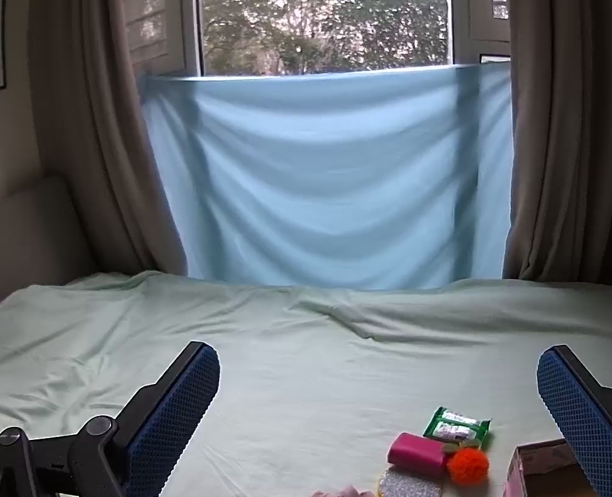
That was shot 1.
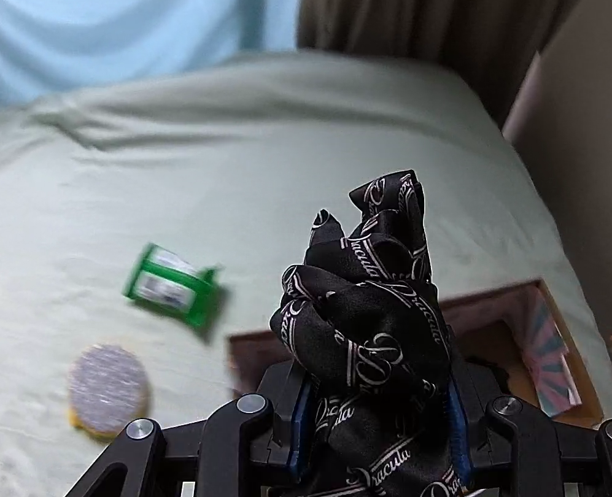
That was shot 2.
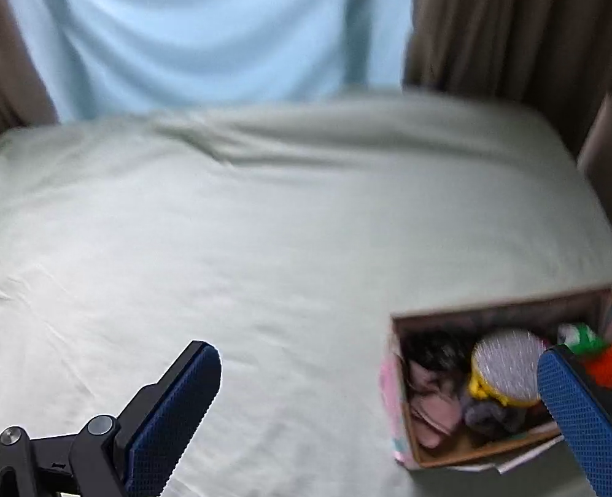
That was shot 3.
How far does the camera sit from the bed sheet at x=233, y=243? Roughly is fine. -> The depth is 62 cm.
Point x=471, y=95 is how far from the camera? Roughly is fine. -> The camera is 74 cm from point x=471, y=95.
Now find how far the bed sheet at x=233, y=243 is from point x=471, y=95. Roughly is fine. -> They're about 60 cm apart.
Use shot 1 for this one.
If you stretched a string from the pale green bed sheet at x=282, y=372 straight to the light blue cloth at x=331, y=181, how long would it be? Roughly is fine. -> The distance is about 59 cm.
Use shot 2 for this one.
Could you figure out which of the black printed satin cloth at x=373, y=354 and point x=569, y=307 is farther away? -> I think point x=569, y=307.
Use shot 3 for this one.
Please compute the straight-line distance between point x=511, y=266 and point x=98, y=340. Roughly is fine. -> Around 68 cm, point to point.
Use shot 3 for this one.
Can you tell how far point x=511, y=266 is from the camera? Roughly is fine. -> I'd estimate 56 cm.
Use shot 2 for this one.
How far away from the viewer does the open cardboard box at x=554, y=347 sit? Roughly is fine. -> It's 31 cm away.
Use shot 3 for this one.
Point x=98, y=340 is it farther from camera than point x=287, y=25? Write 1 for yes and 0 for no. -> 0
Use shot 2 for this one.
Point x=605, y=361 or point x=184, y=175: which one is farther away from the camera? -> Point x=184, y=175, by depth.
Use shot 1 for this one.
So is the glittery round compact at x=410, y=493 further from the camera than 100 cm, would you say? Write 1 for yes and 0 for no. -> 0
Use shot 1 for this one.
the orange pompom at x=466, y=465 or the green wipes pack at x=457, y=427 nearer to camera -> The closer one is the orange pompom.
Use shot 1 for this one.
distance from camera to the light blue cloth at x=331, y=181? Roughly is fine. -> The light blue cloth at x=331, y=181 sits about 115 cm away.
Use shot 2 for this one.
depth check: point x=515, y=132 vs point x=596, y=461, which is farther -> Point x=515, y=132 is the farther one.
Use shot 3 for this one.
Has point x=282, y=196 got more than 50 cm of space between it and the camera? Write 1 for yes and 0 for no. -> 1
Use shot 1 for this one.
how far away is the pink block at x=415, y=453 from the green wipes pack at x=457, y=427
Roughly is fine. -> approx 10 cm
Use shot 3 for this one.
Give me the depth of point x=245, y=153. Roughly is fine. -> Somewhere near 73 cm.
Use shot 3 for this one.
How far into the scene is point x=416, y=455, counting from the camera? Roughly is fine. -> It's 32 cm away.
